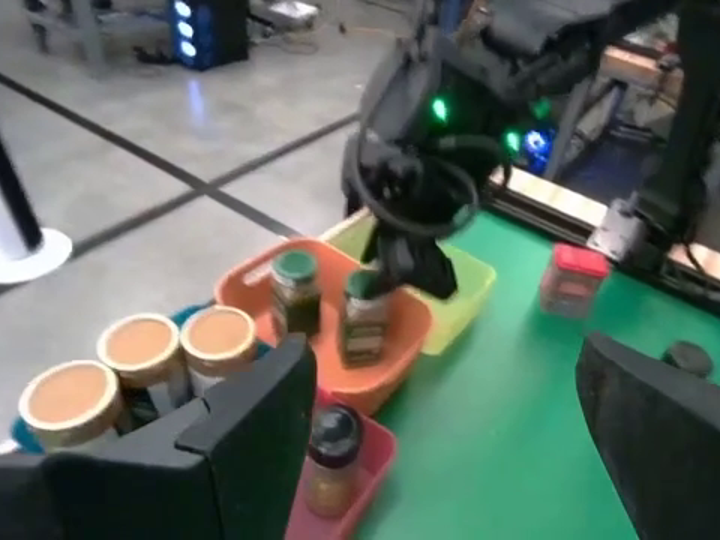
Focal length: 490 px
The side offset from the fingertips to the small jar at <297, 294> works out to 0.115 m left.
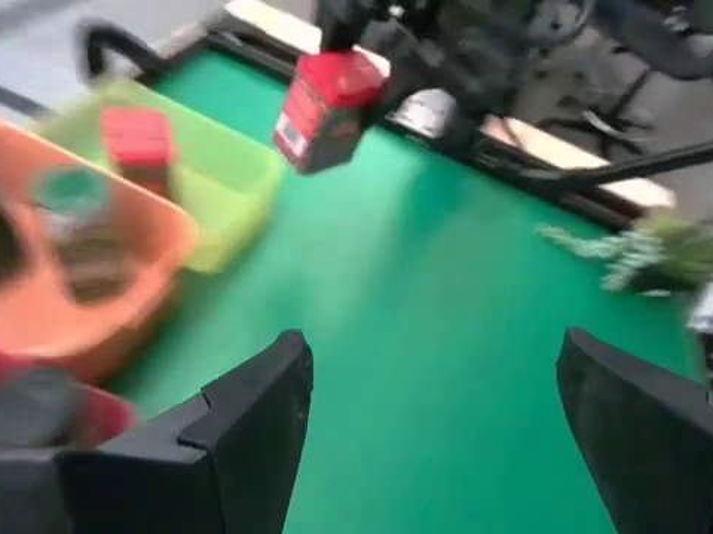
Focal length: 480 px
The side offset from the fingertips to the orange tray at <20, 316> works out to 0.287 m left.
